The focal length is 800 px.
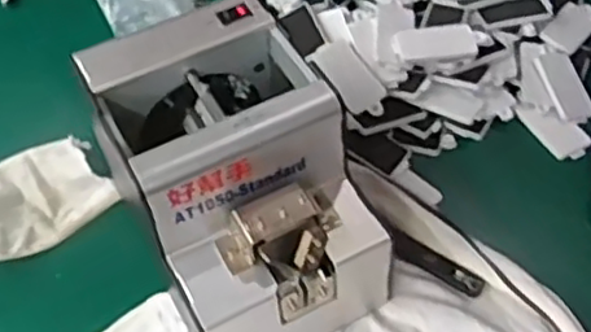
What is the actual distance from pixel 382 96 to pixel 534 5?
0.557 ft

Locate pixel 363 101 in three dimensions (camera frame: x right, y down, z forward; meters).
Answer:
(0.051, -0.048, 0.603)

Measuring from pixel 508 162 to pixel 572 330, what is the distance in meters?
0.16

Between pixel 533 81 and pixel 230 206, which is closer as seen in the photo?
pixel 230 206

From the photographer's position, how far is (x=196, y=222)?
47.1 centimetres

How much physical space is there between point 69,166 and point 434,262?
0.918ft

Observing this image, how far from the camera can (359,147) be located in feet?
1.96

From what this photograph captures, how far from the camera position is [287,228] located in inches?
18.11

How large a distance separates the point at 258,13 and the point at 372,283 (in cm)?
19.1

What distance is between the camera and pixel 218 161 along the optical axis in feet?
1.46

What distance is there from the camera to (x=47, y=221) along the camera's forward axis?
0.59 metres

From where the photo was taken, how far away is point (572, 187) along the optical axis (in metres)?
0.60

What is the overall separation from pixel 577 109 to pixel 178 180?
0.34 metres

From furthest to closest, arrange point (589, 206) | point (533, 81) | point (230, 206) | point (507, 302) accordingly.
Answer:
point (533, 81) → point (589, 206) → point (507, 302) → point (230, 206)

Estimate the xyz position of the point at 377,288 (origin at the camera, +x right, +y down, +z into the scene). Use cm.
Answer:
(5.4, 8.1, 53.0)

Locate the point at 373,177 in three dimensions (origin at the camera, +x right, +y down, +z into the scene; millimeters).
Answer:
(57, 8, 578)

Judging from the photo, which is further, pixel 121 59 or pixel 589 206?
pixel 589 206

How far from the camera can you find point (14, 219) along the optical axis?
22.99 inches

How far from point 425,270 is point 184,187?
18.9cm

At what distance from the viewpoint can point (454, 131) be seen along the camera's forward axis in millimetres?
624

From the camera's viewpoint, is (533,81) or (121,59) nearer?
(121,59)

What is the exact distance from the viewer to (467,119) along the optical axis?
0.61m

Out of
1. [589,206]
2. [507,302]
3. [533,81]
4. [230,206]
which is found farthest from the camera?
[533,81]
